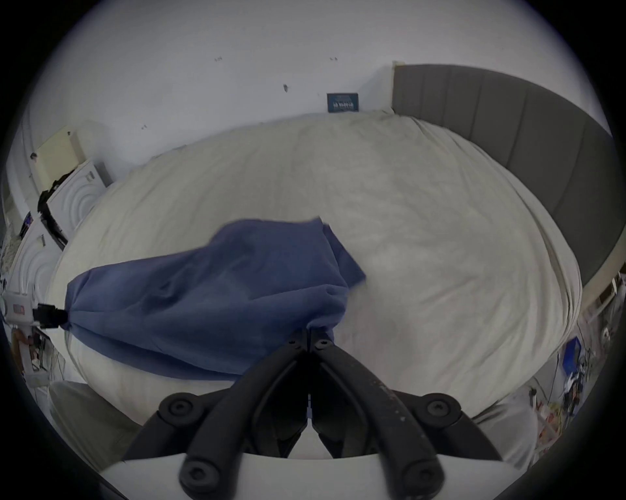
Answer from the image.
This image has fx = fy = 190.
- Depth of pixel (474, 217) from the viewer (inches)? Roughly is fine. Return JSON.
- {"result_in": 8}
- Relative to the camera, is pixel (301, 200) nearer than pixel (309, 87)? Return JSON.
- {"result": true}
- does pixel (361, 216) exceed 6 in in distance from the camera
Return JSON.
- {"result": true}
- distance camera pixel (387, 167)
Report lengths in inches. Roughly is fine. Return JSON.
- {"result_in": 12}
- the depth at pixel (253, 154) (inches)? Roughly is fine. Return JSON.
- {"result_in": 17}
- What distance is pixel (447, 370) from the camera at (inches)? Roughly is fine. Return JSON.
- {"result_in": 4}
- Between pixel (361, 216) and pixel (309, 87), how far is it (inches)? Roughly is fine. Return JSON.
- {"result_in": 39}
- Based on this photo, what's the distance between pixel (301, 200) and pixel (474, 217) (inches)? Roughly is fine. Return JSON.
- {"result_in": 11}
